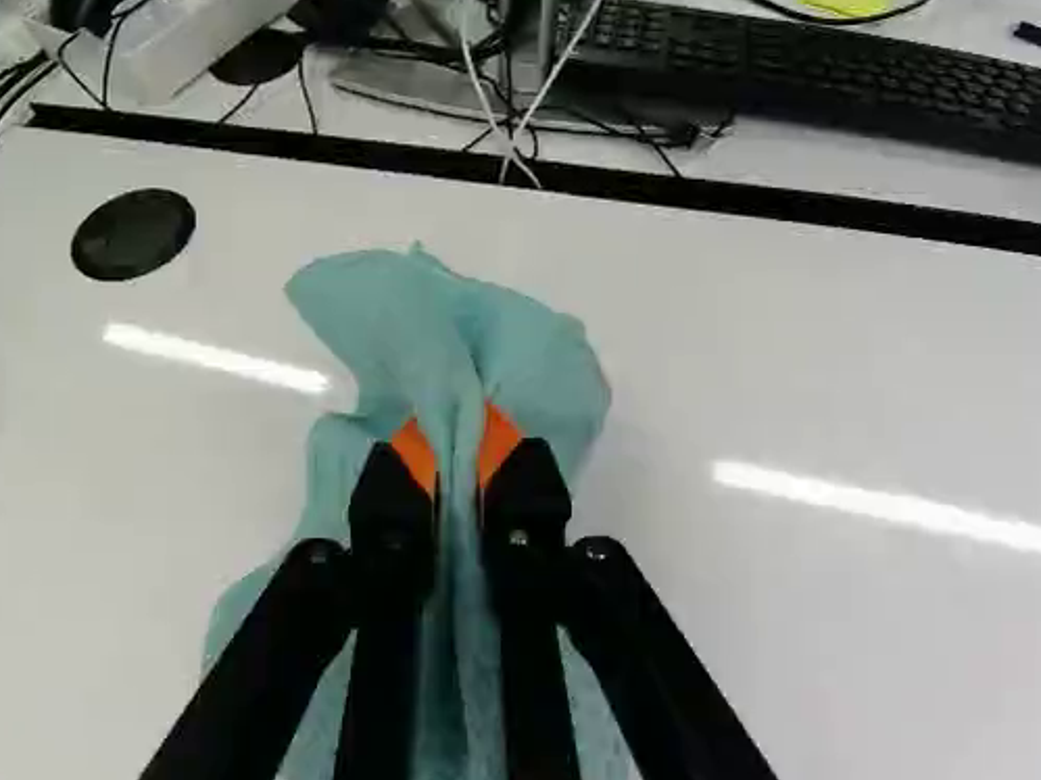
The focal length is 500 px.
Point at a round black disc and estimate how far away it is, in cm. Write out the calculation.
Position in the image: (134, 232)
Endpoints: (74, 264), (191, 205)
Span in the image = √((191 − 74)² + (264 − 205)²) = 131 px
Actual span ≈ 9.2 cm
Depth = focal length × actual span ÷ span in the image = 500 × 9.2 ÷ 131 = 35.1 cm
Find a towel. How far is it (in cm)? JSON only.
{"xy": [430, 340], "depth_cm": 16.2}
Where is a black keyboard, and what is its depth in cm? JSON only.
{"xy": [862, 82], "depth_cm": 37.0}
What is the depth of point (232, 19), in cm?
45.5
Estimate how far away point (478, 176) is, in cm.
40.2
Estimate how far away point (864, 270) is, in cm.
32.5
